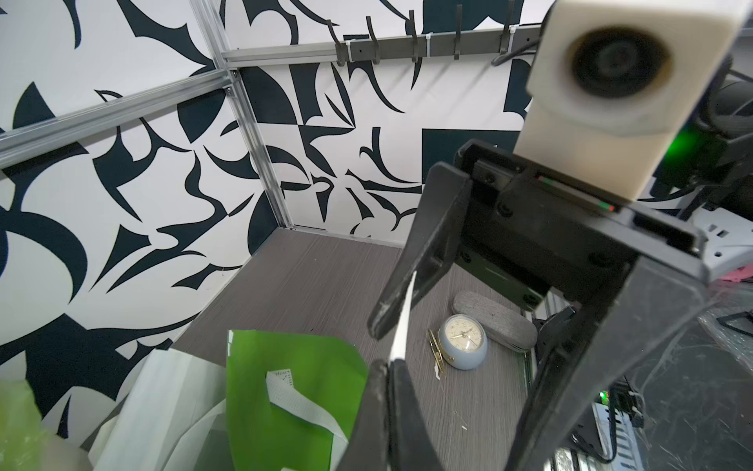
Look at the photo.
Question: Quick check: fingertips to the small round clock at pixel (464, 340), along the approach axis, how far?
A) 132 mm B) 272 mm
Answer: B

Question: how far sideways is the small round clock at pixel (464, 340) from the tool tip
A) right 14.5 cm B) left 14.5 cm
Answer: A

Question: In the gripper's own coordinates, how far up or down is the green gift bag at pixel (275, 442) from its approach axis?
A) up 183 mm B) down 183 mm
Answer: B

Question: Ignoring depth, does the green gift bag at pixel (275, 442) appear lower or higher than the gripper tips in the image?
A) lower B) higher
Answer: A

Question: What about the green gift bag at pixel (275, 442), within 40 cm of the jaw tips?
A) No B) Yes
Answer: B

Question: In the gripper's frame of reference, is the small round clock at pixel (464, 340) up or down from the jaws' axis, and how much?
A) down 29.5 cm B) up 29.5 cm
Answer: A

